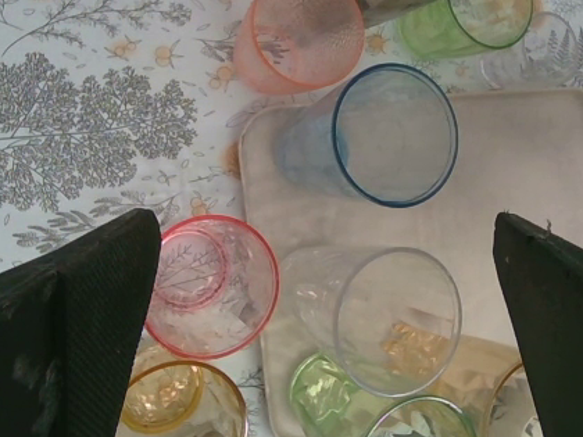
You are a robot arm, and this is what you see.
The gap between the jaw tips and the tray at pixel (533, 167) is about 433 mm.
